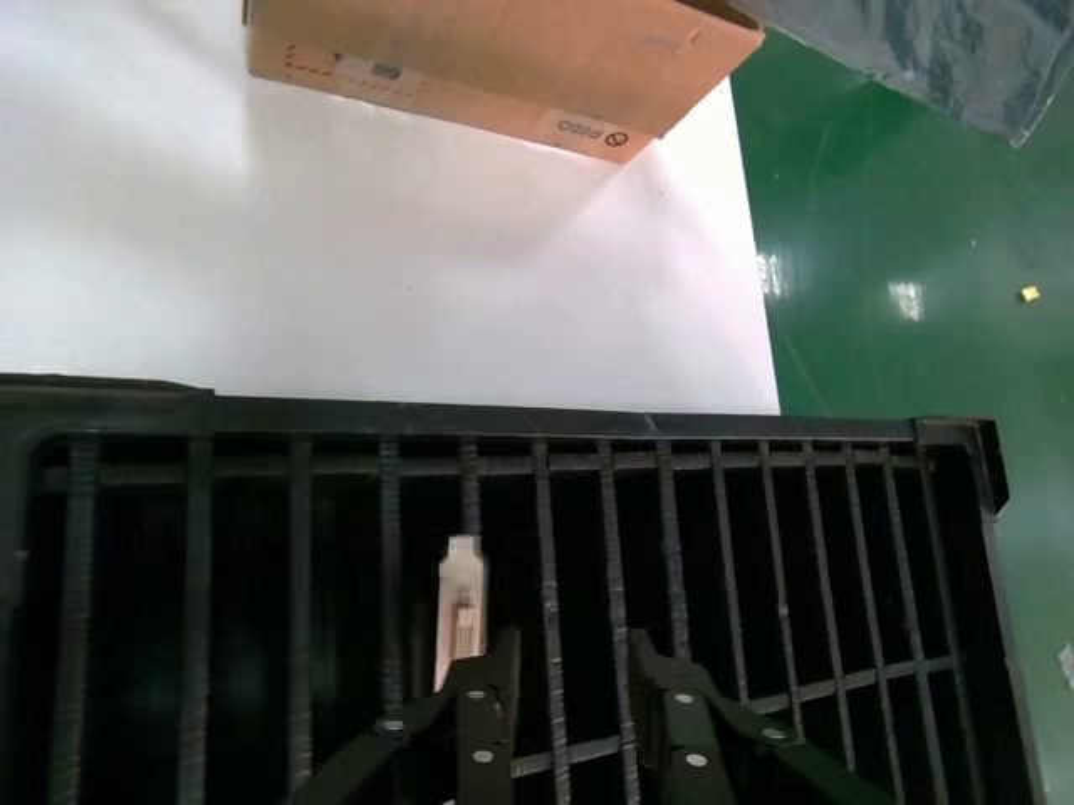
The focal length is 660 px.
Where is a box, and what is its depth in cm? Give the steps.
Pixel: (588, 76)
Opposite edges: (282, 81), (720, 81)
Apparent size = 720 − 282 = 438 px
Real size ≈ 30.0 cm
Distance from the camera = focal length × real size ÷ apparent size = 660 × 30.0 ÷ 438 = 45.2 cm
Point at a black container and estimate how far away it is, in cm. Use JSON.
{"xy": [823, 599], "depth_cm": 40.2}
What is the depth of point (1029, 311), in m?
2.25
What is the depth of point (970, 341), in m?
2.05
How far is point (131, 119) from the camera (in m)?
0.39
